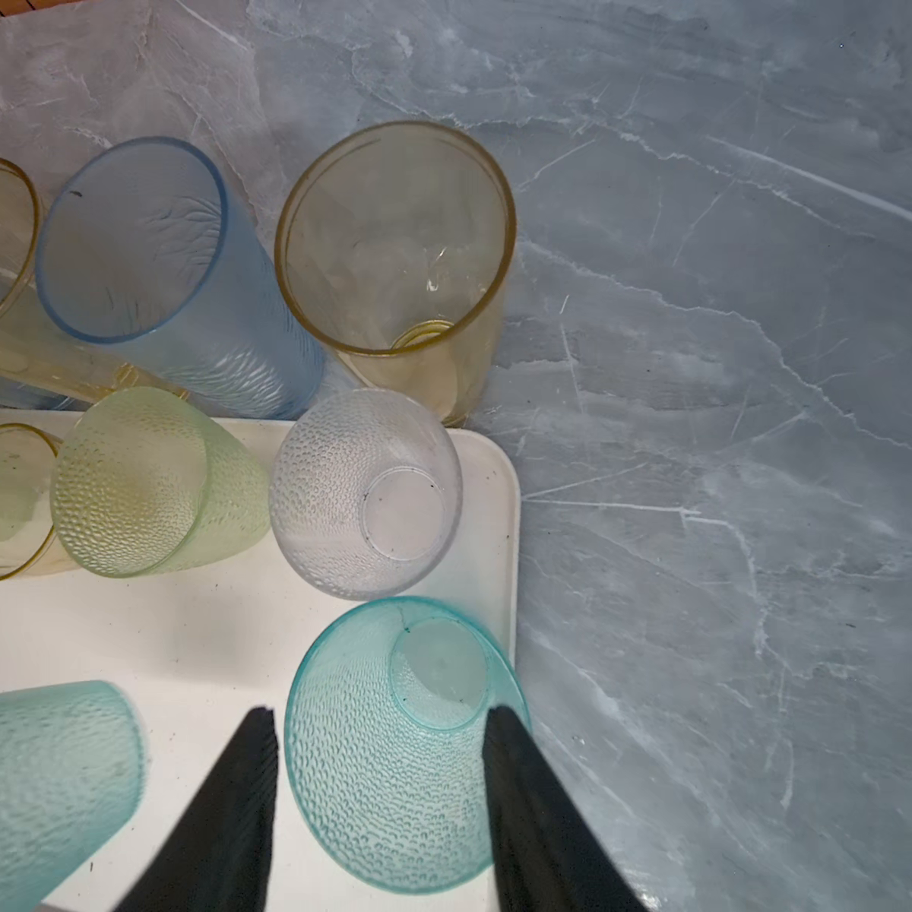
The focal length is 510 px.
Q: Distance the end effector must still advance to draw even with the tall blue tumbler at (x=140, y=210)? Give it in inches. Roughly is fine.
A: Estimated 7 inches.
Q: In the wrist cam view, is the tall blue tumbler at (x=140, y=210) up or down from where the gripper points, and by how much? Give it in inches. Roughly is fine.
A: Estimate: 3 inches up.
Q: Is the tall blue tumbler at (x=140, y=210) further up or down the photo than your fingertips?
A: The tall blue tumbler at (x=140, y=210) is further up in the photo.
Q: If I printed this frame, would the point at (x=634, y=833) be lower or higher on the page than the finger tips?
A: In the frame, the point at (x=634, y=833) appears lower than the finger tips.
